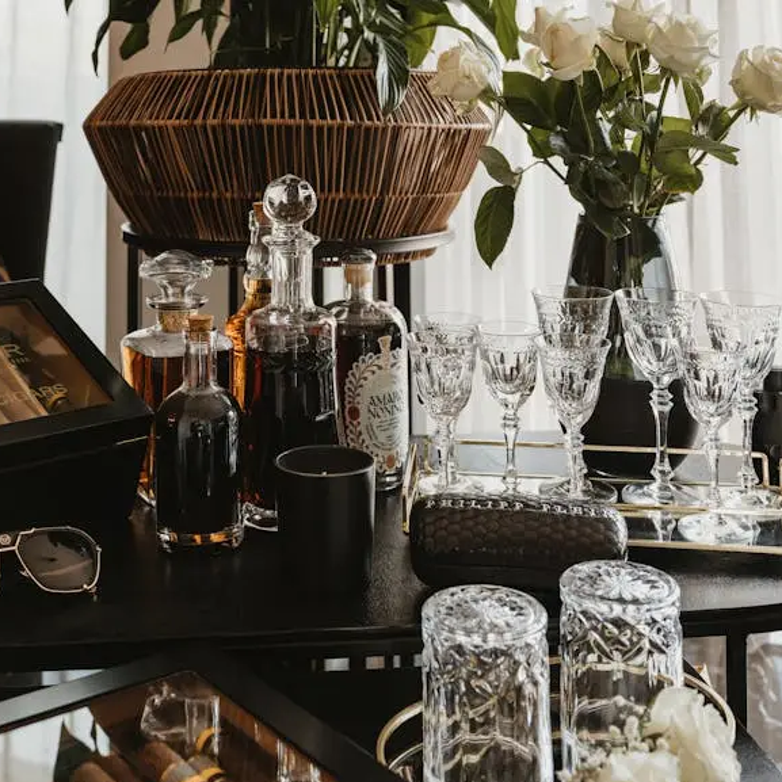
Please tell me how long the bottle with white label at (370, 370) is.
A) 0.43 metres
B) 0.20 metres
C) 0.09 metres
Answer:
B
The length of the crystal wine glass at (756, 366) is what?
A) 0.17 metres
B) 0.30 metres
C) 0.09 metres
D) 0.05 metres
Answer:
A
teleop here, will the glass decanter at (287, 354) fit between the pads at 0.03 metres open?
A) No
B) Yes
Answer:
A
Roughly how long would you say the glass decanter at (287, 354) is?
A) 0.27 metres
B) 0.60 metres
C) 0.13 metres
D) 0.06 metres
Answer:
A
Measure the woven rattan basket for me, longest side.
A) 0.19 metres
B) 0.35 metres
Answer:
B
